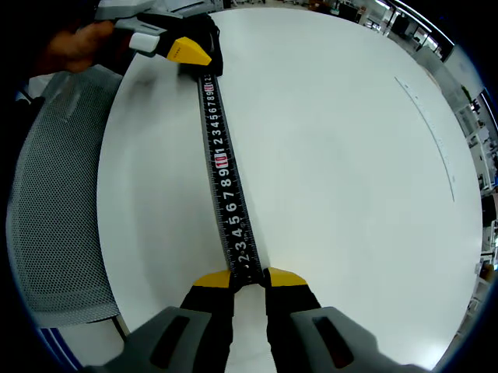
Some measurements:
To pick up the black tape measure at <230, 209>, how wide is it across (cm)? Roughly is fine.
2 centimeters.
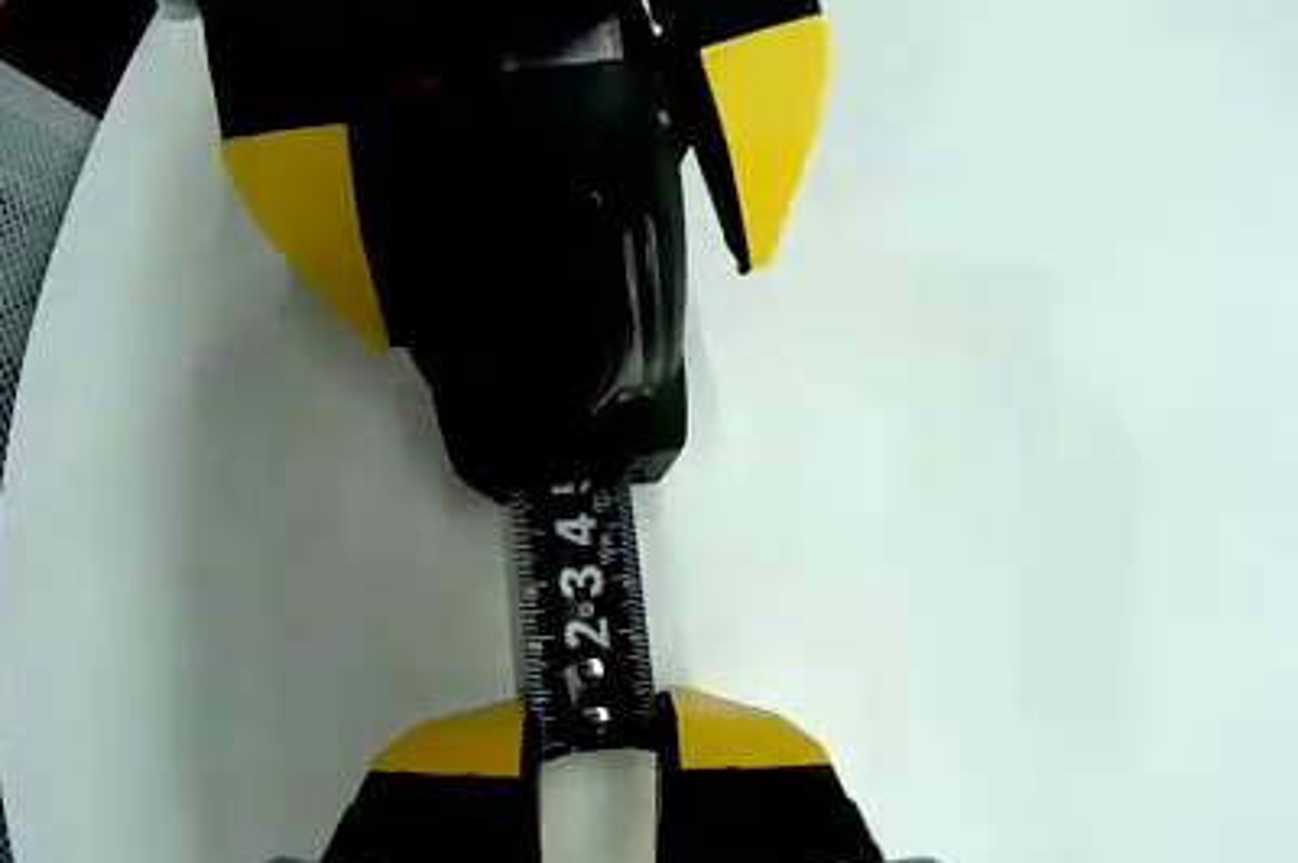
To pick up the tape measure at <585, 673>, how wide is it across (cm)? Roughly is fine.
2 centimeters.
